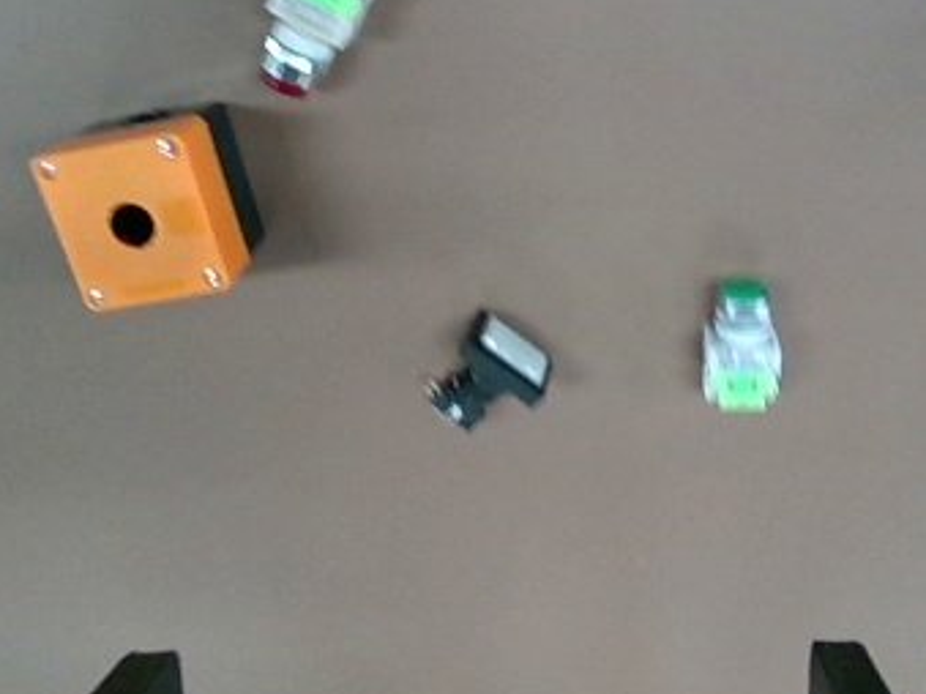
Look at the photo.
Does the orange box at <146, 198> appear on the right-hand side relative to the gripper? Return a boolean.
false

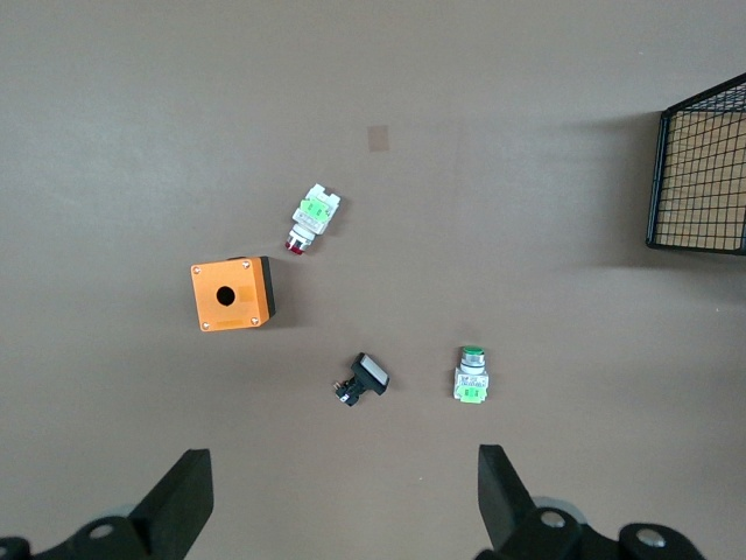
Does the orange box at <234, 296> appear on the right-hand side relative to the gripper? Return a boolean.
false

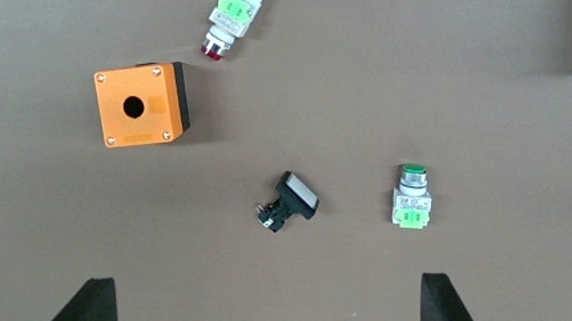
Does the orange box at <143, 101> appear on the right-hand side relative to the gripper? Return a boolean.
false

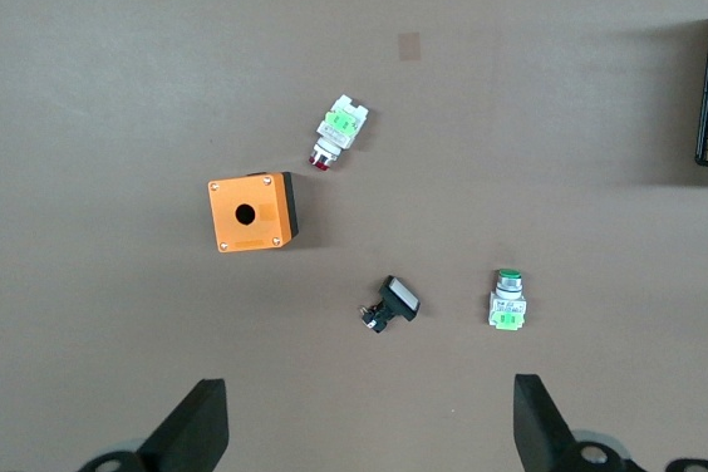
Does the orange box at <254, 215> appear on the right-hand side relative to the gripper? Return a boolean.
false

